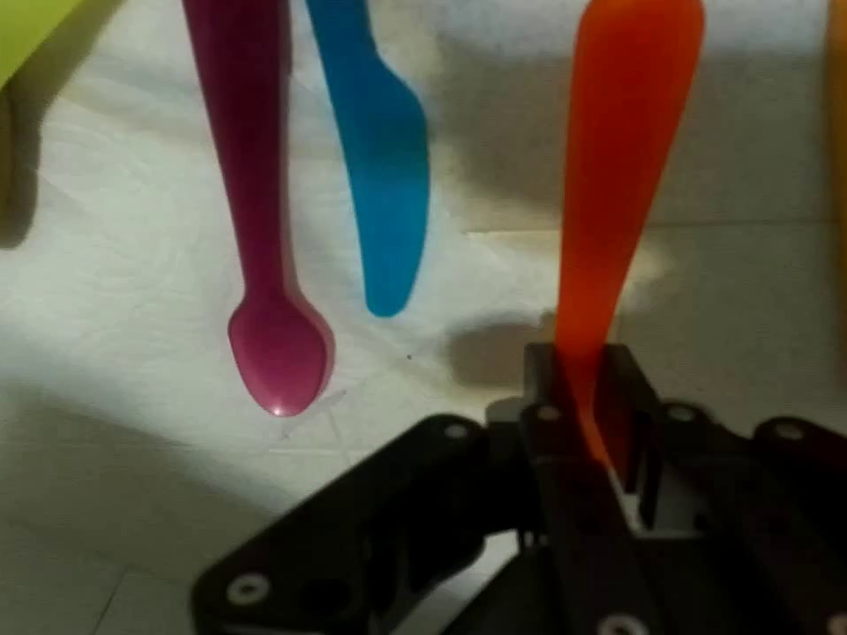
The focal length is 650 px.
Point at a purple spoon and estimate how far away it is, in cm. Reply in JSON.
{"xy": [281, 354], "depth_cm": 21.5}
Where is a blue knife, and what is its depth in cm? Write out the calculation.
Location: (396, 194)
Edge pixels: (343, 159), (428, 142)
Size in pixels = √((428 - 343)² + (159 - 142)²) = 87 px
Actual size ≈ 2.4 cm
Depth = focal length × actual size / size in pixels = 650 × 2.4 / 87 = 17.9 cm
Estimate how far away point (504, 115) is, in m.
0.159
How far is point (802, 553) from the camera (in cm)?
8.3
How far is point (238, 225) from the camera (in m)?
0.188
